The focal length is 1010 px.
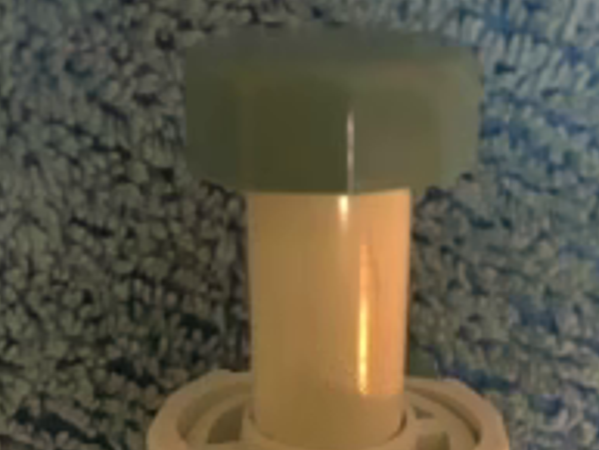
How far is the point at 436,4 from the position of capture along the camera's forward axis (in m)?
0.09

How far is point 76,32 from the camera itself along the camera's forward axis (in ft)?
0.30

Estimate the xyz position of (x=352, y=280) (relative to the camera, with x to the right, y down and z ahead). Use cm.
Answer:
(0.4, 0.4, 7.2)

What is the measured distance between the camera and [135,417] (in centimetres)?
10.1

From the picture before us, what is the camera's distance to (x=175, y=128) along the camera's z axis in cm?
9.4

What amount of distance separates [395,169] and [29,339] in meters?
0.05

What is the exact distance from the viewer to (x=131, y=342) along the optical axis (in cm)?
9.9

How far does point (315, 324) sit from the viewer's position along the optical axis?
0.239ft

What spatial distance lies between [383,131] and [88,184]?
3.6 centimetres

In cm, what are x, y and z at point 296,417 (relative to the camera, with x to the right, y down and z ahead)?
(0.0, 1.4, 7.4)

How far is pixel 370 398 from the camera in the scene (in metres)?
0.07

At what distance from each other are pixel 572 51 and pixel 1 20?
5.1cm

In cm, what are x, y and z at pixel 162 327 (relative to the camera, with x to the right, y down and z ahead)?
(-1.3, 1.0, 9.9)

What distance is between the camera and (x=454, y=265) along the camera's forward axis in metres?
0.10

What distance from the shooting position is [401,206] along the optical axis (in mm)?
74
